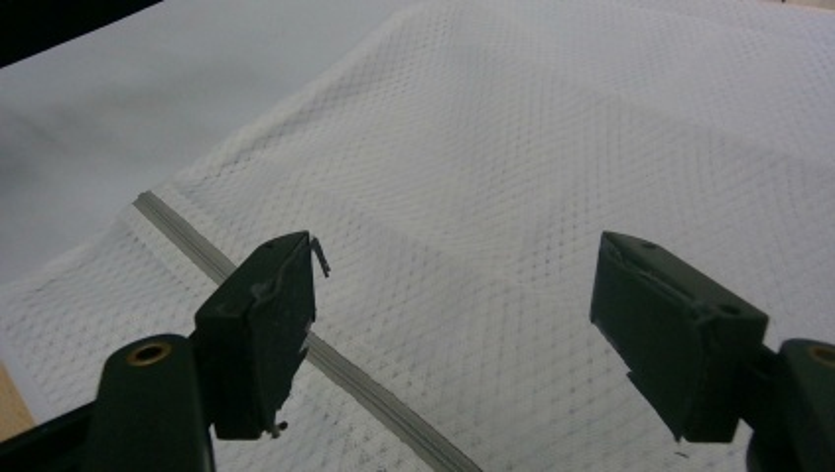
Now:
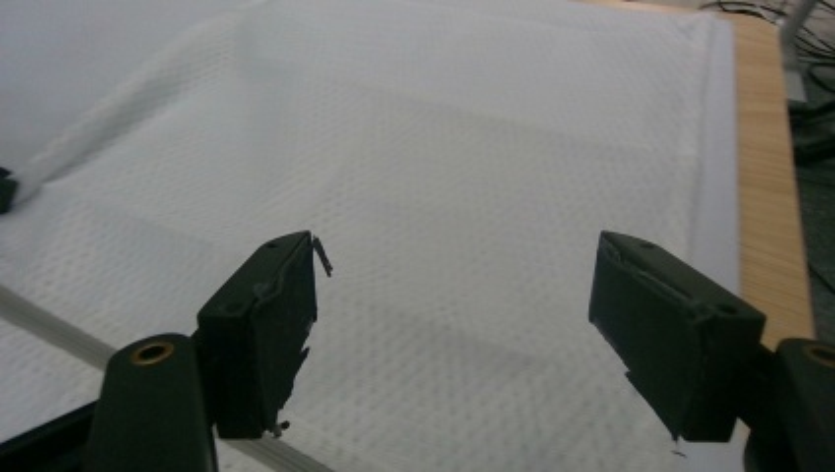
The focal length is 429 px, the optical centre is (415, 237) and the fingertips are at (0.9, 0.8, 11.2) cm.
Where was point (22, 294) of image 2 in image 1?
[224, 252]
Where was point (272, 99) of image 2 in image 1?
[480, 96]
